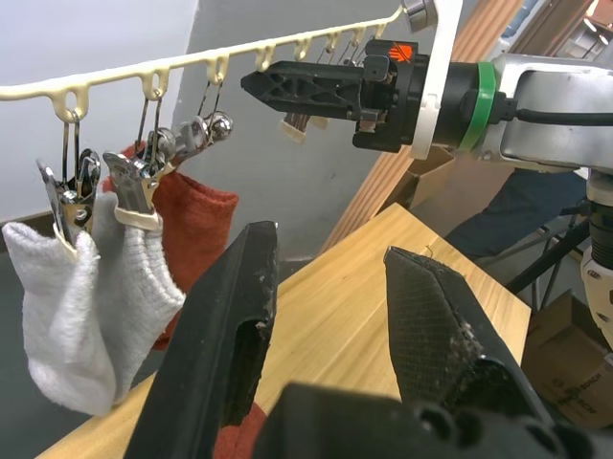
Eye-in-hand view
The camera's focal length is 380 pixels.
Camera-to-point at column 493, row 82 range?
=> 0.194 m
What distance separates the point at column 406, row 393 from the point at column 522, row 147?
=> 0.175 m
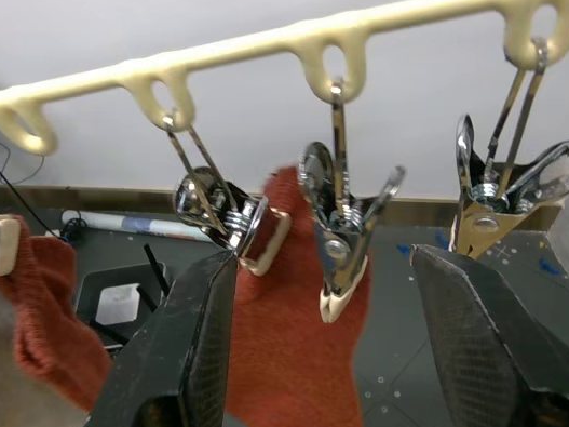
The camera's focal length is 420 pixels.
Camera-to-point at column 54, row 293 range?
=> 0.224 m
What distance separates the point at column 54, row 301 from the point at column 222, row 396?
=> 0.175 m
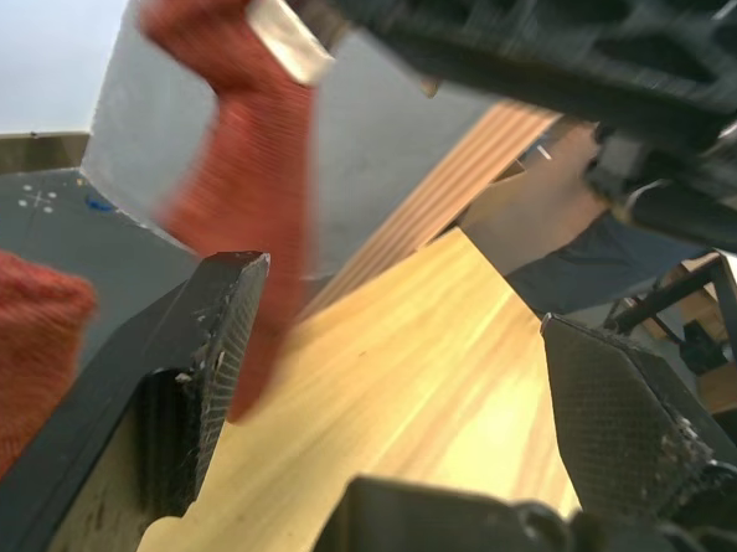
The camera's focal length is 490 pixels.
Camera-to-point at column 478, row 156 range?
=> 0.359 m
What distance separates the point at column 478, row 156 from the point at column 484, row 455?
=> 0.227 m
